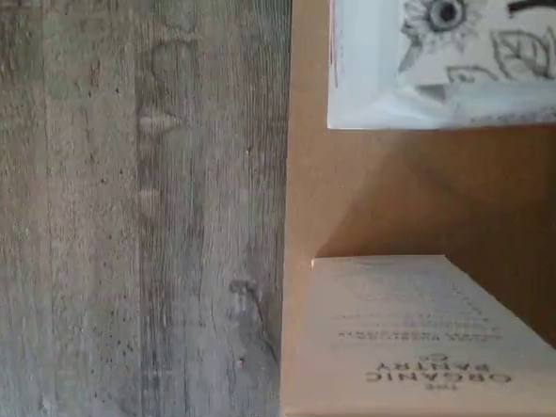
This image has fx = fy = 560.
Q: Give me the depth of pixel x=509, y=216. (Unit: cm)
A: 28.1 centimeters from the camera.
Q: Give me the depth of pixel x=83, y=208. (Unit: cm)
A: 35.7 centimeters from the camera.
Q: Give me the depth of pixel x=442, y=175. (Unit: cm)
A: 28.0 centimeters from the camera.
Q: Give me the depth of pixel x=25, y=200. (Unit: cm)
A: 35.6 centimeters from the camera.
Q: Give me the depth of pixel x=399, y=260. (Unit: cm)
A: 27.2 centimeters from the camera.
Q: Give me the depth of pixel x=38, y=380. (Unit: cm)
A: 36.8 centimeters from the camera.
